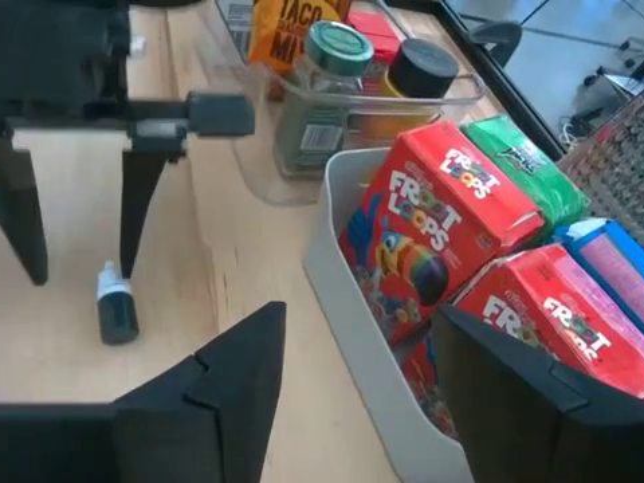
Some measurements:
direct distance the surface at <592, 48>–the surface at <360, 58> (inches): 157.0
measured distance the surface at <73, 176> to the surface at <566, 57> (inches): 143.7
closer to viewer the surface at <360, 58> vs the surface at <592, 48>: surface at <360, 58>
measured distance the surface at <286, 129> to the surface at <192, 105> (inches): 4.5
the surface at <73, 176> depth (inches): 11.5
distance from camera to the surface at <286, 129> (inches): 12.5
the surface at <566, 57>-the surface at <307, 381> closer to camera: surface at <307, 381>
